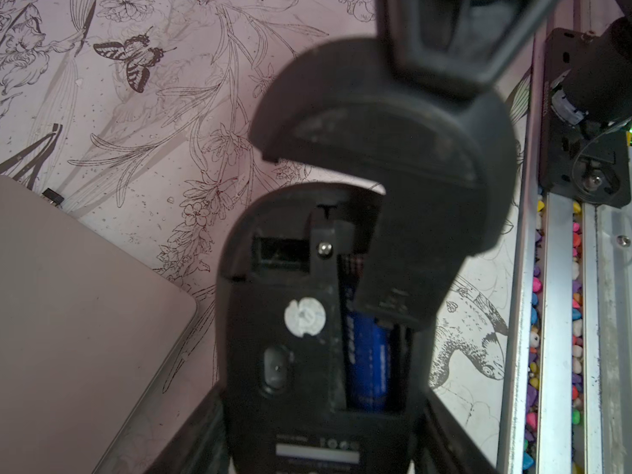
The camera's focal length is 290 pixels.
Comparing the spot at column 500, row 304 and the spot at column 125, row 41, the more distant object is the spot at column 125, row 41.
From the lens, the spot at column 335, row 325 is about 0.072 m away.
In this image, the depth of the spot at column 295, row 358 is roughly 0.074 m.
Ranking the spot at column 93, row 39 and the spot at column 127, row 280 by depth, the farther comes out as the spot at column 93, row 39.
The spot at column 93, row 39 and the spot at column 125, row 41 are 0.034 m apart.
